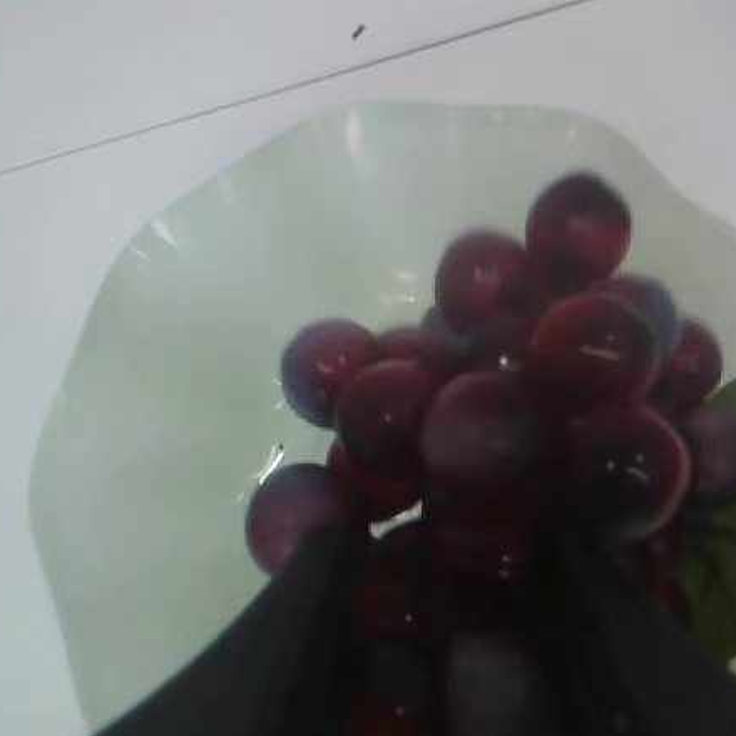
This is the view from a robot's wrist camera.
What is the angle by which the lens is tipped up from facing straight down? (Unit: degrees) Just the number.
19
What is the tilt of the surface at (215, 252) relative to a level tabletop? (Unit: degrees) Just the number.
2
